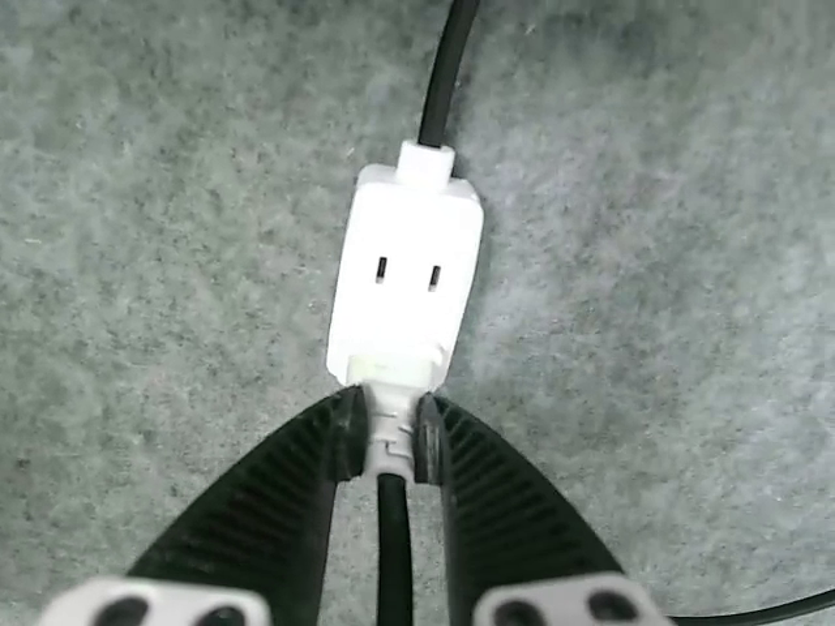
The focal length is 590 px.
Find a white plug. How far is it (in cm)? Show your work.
Pixel: (412, 238)
Edge pixels: (370, 472), (429, 147)
Size in the image = sqrt((429 - 370)^2 + (472 - 147)^2) = 330 px
Real size: about 6.7 cm
Distance = focal length * real size / size in the image = 590 * 6.7 / 330 = 12.0 cm
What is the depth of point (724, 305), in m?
0.154
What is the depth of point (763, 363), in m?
0.163
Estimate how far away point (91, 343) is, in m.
0.158
